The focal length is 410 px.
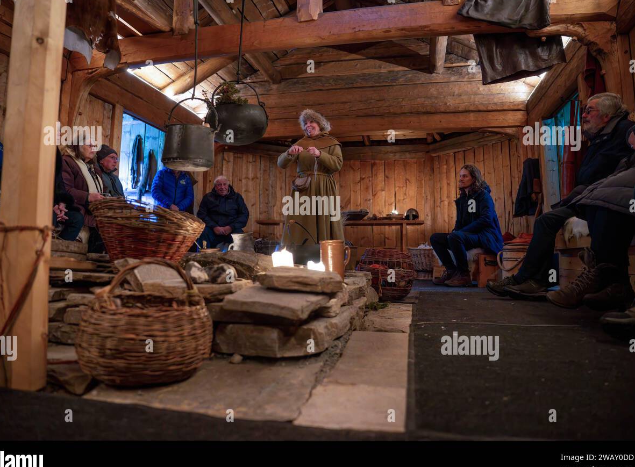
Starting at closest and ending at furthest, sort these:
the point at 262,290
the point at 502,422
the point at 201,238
1. the point at 502,422
2. the point at 262,290
3. the point at 201,238

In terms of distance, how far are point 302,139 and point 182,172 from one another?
2.10m

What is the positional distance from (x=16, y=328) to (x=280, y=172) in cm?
762

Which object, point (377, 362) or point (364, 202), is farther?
point (364, 202)

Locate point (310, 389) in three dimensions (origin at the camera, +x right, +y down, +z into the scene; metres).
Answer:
(-0.02, 0.49, 1.28)

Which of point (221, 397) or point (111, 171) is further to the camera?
point (111, 171)

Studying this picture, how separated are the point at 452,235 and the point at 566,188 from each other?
4.52 ft

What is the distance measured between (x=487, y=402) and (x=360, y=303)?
1433 millimetres

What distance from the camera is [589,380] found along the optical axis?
1307mm

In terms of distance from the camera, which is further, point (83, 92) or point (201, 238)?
point (201, 238)

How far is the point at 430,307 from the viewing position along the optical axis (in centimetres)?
309

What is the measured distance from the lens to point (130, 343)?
123 centimetres

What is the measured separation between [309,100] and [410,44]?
6.06 ft

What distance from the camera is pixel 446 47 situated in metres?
6.24

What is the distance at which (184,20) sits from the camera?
439cm

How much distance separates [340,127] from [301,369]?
5.64m

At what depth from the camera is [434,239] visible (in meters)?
5.58

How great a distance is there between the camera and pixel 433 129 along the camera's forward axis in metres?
6.45

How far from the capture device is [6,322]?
50.7 inches

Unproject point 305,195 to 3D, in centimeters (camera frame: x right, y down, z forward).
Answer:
(-11, -33, 356)

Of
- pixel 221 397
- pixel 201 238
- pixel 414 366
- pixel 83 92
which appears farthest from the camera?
pixel 201 238

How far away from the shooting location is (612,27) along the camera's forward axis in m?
3.66

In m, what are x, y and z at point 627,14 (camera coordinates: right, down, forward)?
(2.61, -1.84, 3.47)
